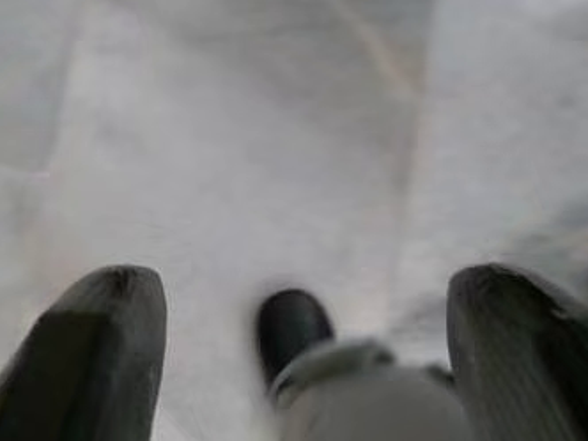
Along the camera's viewing axis, the surface at (259, 286) is 65.0 cm out.
The photo places the surface at (105, 418) at a depth of 6.4 cm.
The vector from the surface at (307, 98) to the surface at (48, 48) has a length of 24.6 cm.
From the lens, the surface at (239, 374) is about 64.3 cm away.
